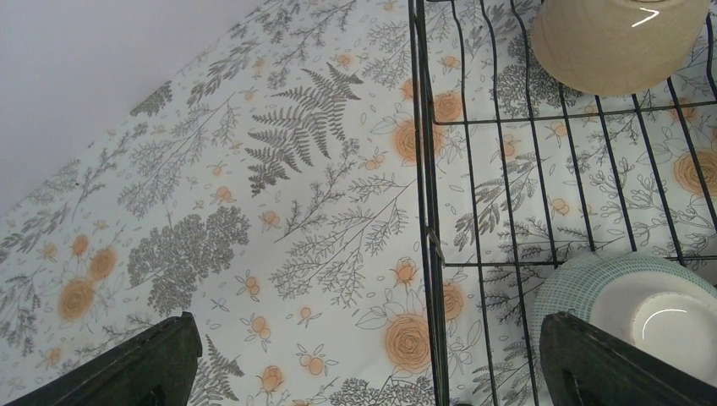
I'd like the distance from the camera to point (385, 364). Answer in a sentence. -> Along the camera's viewing axis, point (385, 364) is 28.1 cm out.
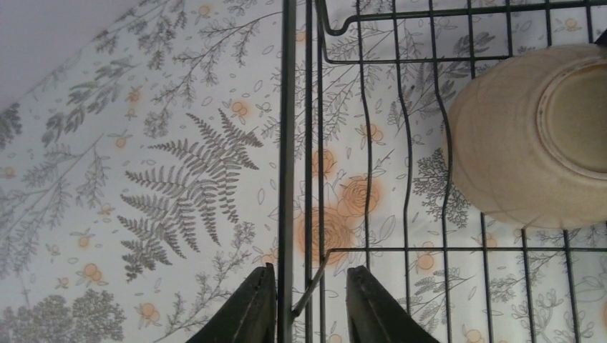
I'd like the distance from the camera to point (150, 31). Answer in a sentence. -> Along the camera's viewing axis, point (150, 31) is 27.1 cm out.
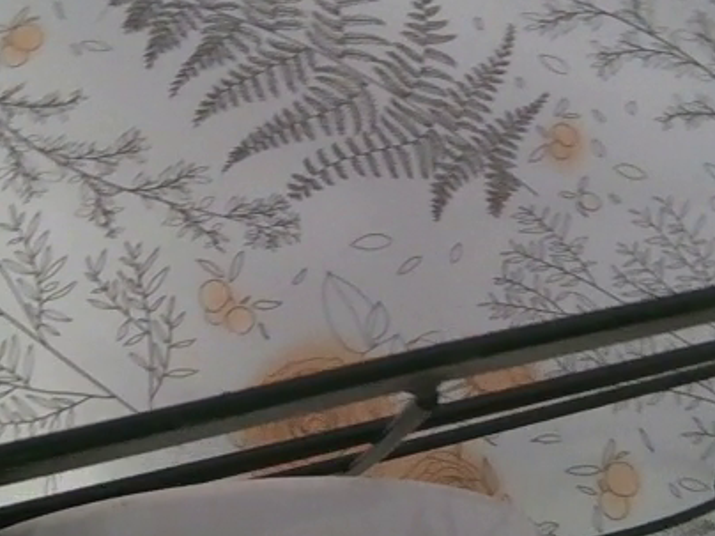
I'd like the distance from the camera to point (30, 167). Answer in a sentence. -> Along the camera's viewing axis, point (30, 167) is 22.5 cm out.
